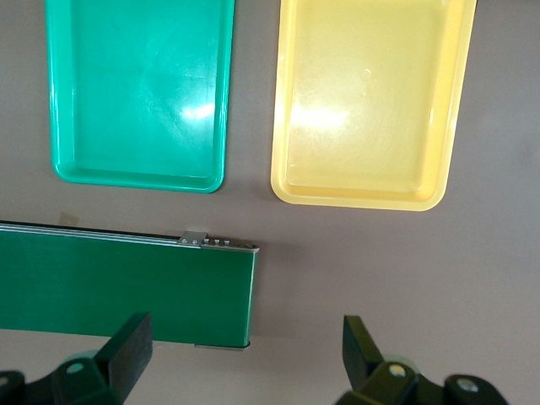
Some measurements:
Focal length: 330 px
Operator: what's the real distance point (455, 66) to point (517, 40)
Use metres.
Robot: 0.115 metres
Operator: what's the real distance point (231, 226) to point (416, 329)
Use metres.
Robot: 0.367 metres
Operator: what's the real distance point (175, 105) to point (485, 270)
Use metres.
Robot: 0.569 metres
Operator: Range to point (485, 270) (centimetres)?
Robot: 54.6 centimetres
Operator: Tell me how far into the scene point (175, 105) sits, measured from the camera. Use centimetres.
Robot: 48.6 centimetres
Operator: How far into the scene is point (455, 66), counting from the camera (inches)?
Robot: 18.0 inches
